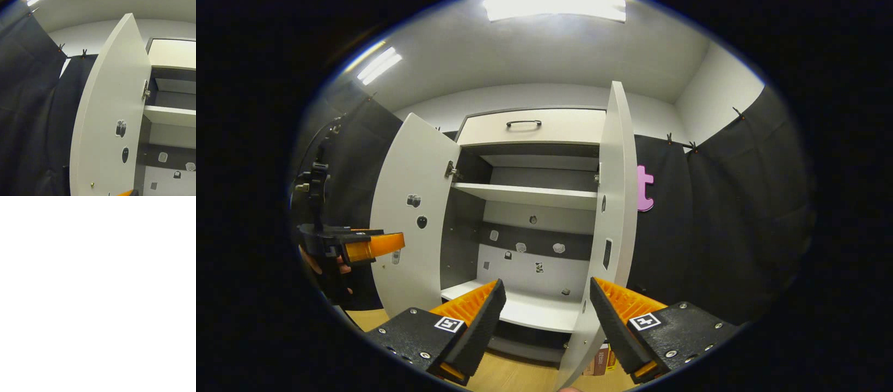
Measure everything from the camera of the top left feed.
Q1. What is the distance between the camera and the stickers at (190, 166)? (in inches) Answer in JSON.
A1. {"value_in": 19.3}

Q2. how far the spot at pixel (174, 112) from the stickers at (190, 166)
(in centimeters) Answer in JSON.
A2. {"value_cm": 37.5}

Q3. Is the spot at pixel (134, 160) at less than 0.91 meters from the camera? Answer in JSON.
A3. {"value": true}

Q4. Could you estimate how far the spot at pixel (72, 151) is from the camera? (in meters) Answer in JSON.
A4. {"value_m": 0.189}

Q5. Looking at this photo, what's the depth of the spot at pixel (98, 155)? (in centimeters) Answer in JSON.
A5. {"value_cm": 22.4}

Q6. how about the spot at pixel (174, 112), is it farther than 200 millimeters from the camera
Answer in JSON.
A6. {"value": true}

